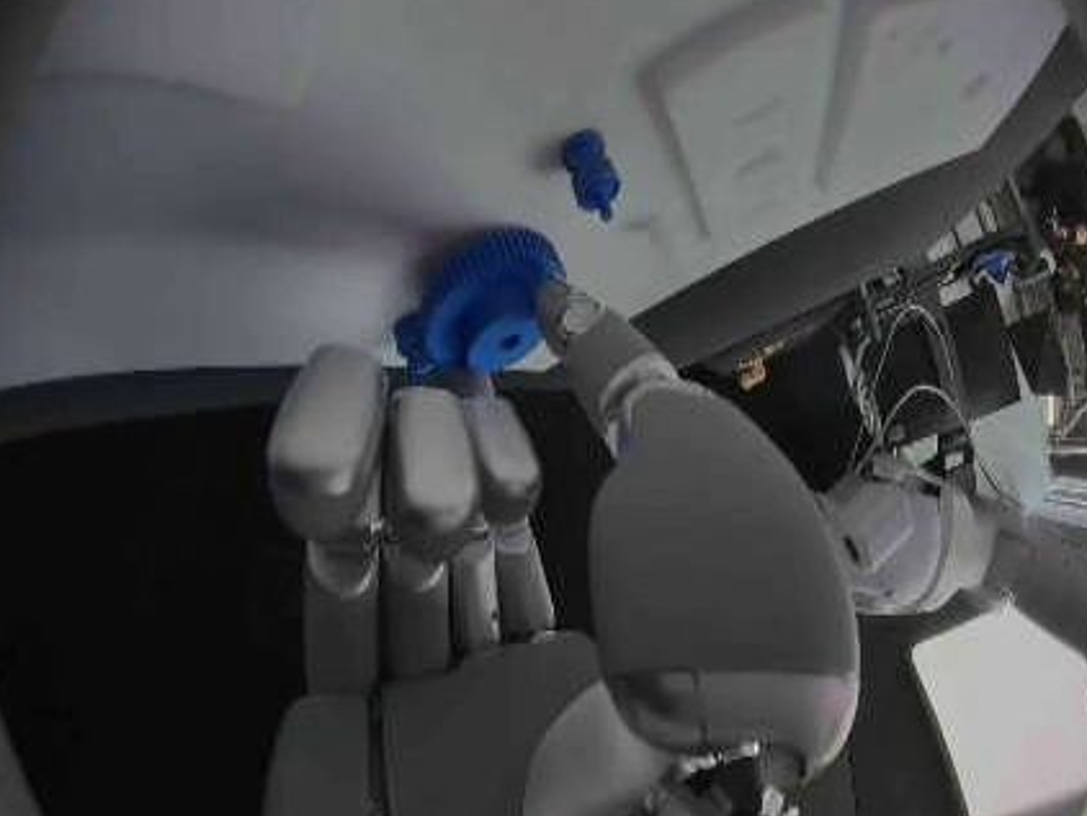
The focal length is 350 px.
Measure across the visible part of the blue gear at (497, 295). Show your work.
True size ≈ 7.2 cm
Endpoints: (410, 366), (555, 250)
Size in the image = √((555 − 410)² + (366 − 250)²) = 186 px
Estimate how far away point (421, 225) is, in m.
0.095
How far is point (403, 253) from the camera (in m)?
0.103
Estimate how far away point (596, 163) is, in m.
0.083
